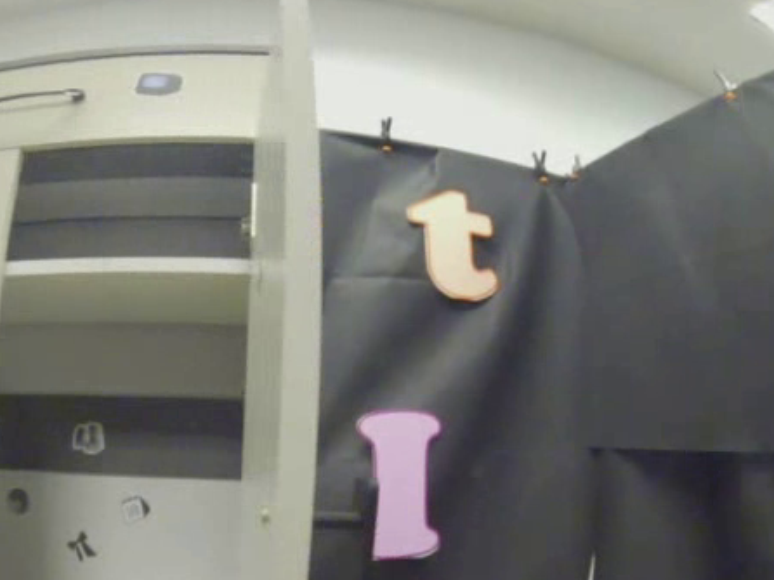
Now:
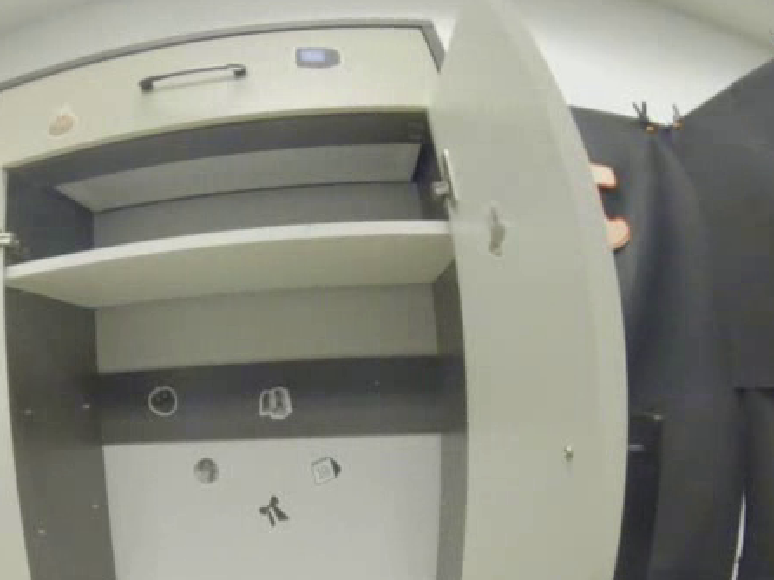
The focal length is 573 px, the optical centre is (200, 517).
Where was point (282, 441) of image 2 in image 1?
[94, 477]
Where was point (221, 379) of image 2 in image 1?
[37, 410]
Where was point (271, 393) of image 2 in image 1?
[85, 427]
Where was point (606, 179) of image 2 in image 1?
[482, 229]
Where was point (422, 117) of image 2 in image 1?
[250, 149]
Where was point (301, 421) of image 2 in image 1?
[113, 457]
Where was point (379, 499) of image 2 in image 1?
[184, 542]
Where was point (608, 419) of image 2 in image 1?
[299, 478]
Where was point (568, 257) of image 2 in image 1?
[288, 293]
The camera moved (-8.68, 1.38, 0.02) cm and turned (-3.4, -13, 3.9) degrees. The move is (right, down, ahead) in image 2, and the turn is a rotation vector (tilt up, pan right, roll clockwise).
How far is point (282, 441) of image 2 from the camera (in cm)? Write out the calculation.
Same point in image 1: (94, 477)
Lens distortion: too large to triangulate
Estimated depth ≈ 74.7 cm
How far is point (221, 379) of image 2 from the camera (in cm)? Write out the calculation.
Same point in image 1: (37, 410)
Lens distortion: too large to triangulate
Estimated depth ≈ 74.3 cm
